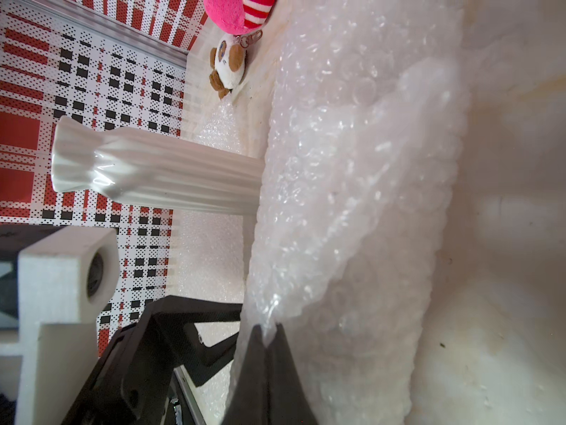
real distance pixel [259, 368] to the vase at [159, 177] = 6.3 inches.
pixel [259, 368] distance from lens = 2.8 inches.
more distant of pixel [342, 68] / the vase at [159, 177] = The vase at [159, 177].
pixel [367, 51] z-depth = 3.1 inches.
